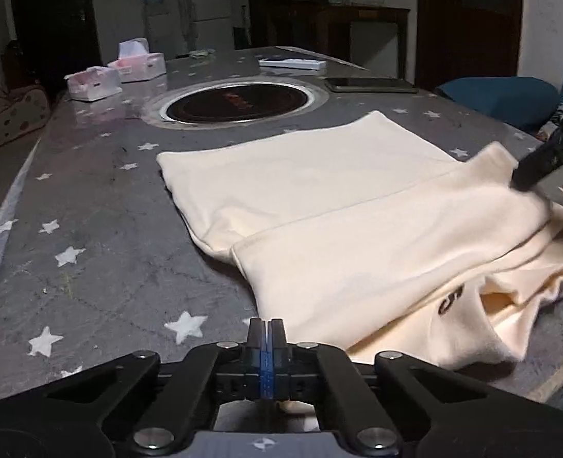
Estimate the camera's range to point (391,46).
approx. 263.2 centimeters
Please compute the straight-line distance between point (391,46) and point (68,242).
approx. 292.6 centimeters
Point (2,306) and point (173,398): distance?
approx. 24.1 centimeters
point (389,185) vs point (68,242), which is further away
point (389,185)
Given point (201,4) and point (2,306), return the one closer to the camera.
point (2,306)
